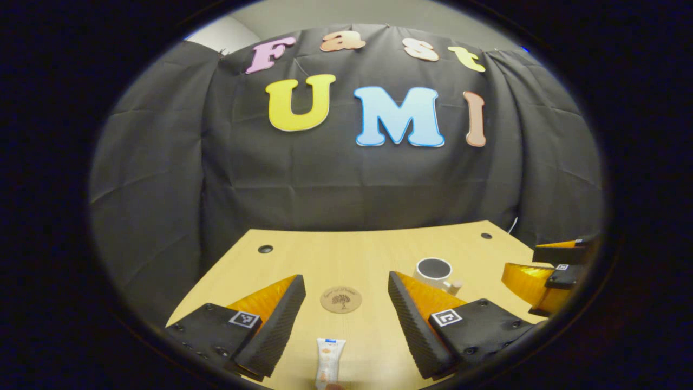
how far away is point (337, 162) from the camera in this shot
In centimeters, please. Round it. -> 78
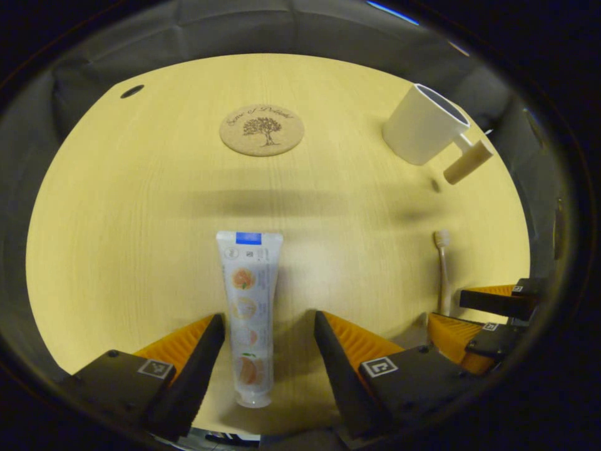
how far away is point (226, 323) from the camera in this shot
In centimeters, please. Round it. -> 14
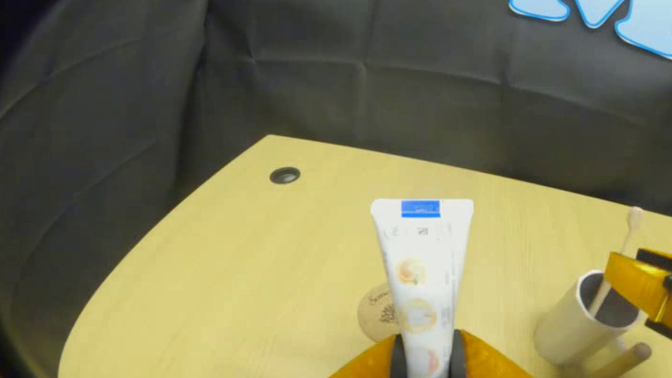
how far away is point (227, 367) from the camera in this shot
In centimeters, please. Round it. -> 27
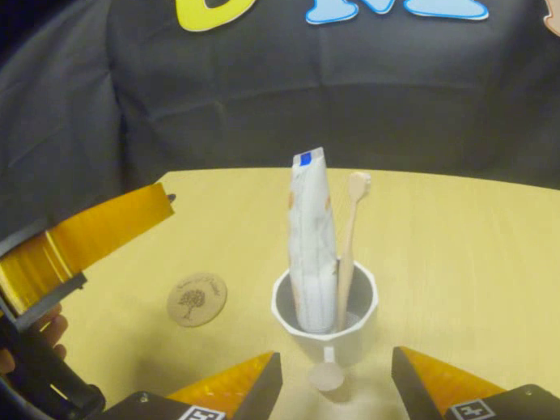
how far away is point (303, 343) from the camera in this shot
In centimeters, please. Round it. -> 17
